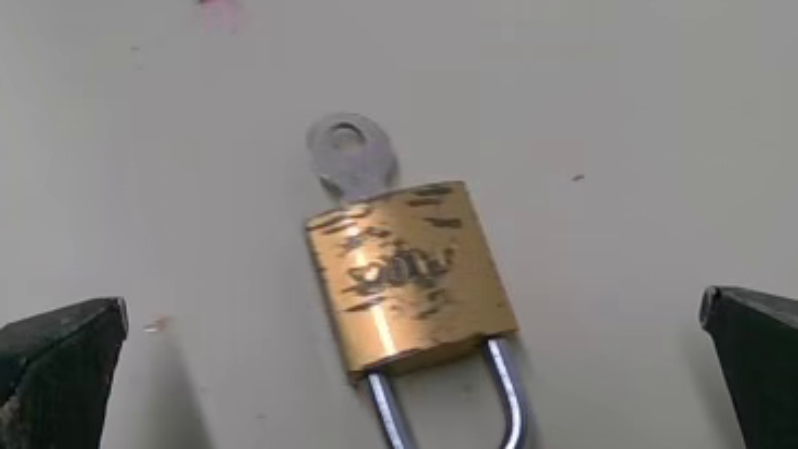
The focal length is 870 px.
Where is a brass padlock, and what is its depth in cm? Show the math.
Pixel: (406, 267)
Edges: (335, 325), (499, 272)
Apparent size = √((499 − 335)² + (325 − 272)²) = 172 px
Real size ≈ 2.2 cm
Distance from the camera = focal length × real size ÷ apparent size = 870 × 2.2 ÷ 172 = 11.1 cm
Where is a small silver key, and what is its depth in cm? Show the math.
Pixel: (352, 151)
Edges: (315, 167), (389, 142)
Apparent size = √((389 − 315)² + (167 − 142)²) = 78 px
Real size ≈ 1.2 cm
Distance from the camera = focal length × real size ÷ apparent size = 870 × 1.2 ÷ 78 = 13.4 cm
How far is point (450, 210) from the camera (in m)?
0.11
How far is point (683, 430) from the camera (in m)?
0.11
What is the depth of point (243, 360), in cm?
11.5
